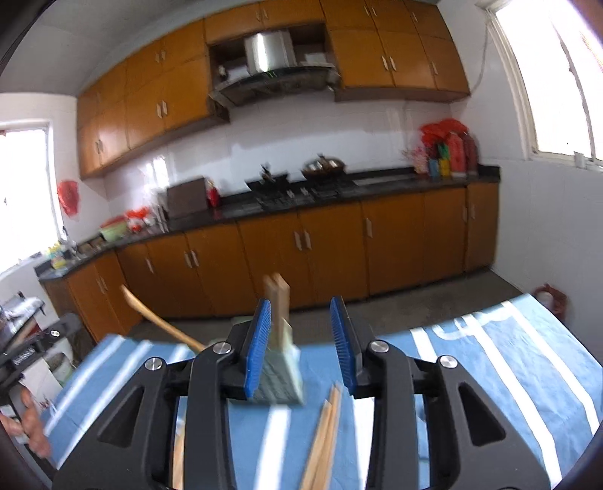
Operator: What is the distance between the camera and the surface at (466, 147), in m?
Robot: Close to 1.375 m.
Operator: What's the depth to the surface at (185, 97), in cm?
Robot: That's 130.3 cm.
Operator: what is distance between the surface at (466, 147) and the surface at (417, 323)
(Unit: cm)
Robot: I'd say 138.4 cm.
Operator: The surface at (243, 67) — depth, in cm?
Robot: Looks like 154.3 cm.
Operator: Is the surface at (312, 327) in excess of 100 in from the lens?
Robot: no
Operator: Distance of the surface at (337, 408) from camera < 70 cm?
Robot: yes
